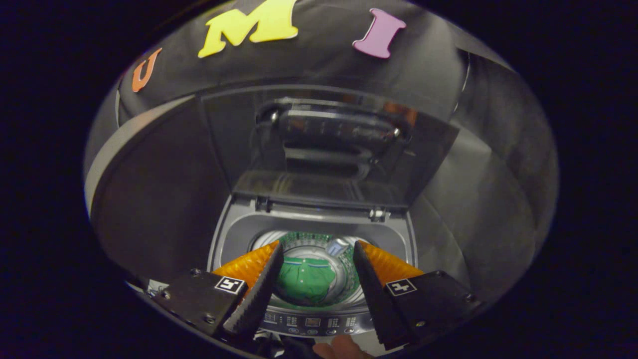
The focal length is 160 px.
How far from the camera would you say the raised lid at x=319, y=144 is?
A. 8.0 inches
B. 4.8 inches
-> A. 8.0 inches
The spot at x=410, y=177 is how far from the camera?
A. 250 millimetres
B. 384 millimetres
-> A. 250 millimetres
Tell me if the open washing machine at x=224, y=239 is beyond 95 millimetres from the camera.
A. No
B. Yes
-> B. Yes
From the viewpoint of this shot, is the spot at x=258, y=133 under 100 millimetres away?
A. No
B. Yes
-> A. No
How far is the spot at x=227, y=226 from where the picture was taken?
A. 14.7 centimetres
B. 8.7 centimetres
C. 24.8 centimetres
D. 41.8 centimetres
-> C. 24.8 centimetres
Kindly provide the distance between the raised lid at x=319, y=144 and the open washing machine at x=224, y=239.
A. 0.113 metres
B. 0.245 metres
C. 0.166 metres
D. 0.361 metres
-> B. 0.245 metres
